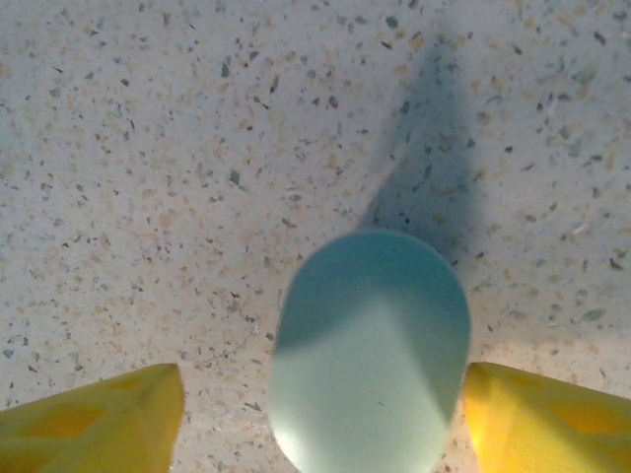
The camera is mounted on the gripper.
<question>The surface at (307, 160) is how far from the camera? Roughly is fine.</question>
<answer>11 cm.</answer>
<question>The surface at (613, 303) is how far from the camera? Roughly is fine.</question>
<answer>9 cm.</answer>
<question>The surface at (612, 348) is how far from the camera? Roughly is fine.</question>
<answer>9 cm.</answer>
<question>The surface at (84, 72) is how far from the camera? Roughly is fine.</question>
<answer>12 cm.</answer>
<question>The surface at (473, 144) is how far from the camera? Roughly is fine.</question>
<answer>10 cm.</answer>
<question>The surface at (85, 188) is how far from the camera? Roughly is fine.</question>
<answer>13 cm.</answer>
